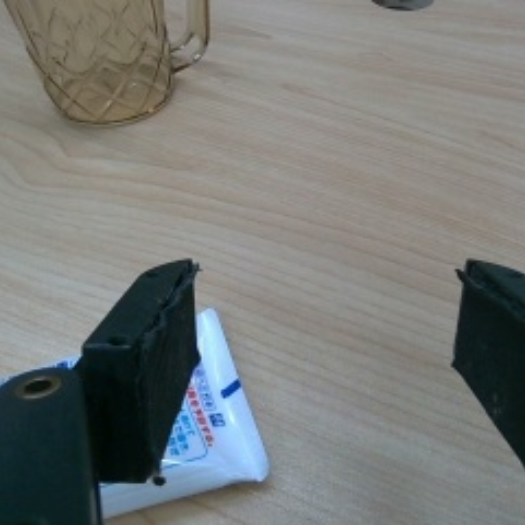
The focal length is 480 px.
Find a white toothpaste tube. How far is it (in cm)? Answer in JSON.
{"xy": [213, 453], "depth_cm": 13.7}
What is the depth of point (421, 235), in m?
0.206
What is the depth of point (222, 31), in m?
0.331
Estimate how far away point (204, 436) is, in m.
0.140
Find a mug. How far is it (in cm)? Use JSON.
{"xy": [108, 60], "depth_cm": 23.8}
